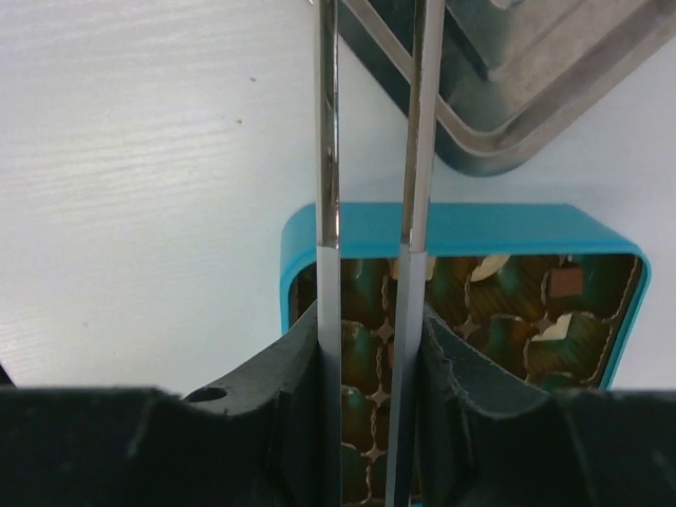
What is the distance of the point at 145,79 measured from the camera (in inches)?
8.27

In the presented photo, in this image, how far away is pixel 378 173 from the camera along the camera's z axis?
239mm

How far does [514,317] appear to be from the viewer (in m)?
0.24

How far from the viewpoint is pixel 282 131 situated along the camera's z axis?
0.739 feet

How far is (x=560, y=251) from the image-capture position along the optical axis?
204mm

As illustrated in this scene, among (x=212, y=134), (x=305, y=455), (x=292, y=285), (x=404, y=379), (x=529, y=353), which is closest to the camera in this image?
(x=305, y=455)

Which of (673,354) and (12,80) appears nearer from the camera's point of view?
(12,80)

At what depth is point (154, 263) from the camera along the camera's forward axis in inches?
9.85

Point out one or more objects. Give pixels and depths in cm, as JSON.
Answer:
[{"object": "teal box", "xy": [458, 224], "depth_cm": 22.3}]

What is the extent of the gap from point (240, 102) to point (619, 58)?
18.9 centimetres

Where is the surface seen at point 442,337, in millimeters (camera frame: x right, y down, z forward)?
(24, 19, 104)

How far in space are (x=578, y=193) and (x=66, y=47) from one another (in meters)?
0.27

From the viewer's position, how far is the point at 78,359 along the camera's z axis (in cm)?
27.2

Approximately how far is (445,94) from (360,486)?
0.758 ft

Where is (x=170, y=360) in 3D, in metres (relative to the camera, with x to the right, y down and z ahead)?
(-0.098, 0.064, 0.279)

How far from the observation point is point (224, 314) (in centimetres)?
26.8

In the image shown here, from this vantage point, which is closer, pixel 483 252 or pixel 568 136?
pixel 483 252

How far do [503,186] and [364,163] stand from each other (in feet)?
0.26
